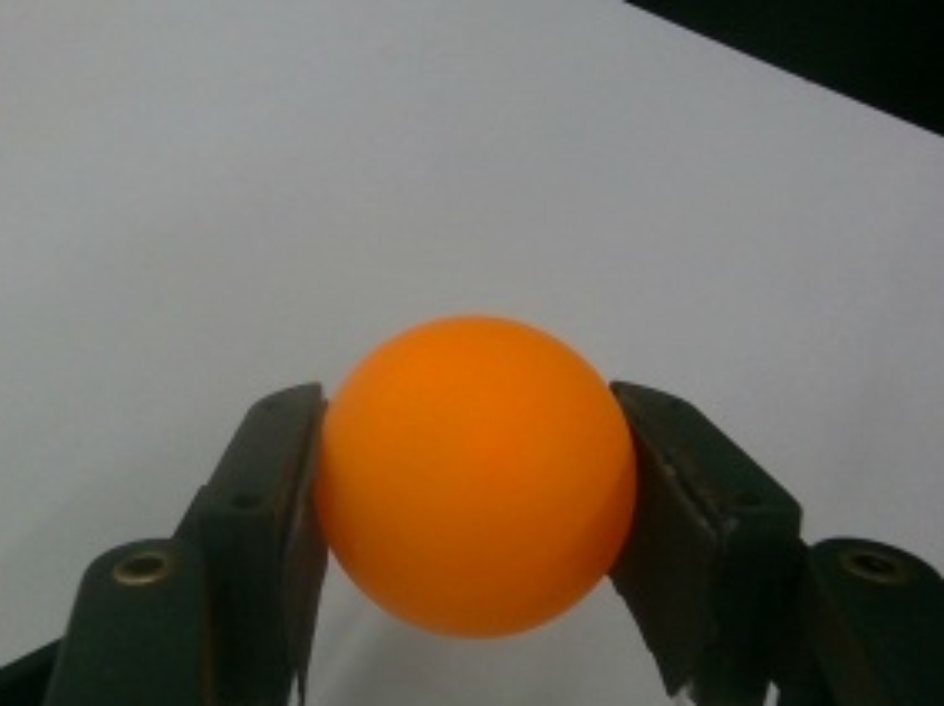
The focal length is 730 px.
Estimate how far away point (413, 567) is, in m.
0.074
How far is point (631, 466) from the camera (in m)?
0.080
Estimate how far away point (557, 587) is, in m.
0.075
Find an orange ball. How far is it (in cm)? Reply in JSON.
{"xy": [477, 470], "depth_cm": 6.7}
